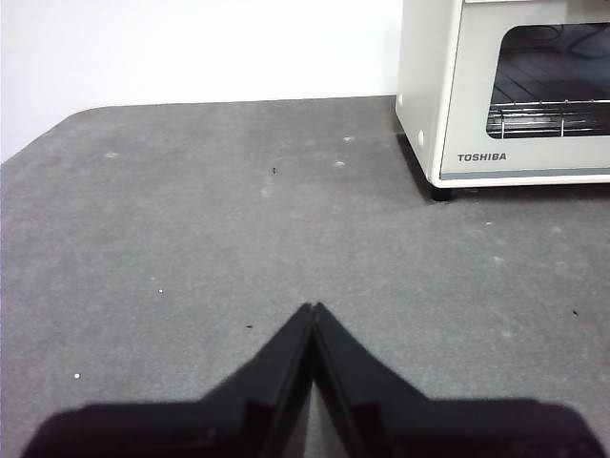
EE-frame delta to the oven: 5 inches right / 2 inches up / 10 inches forward
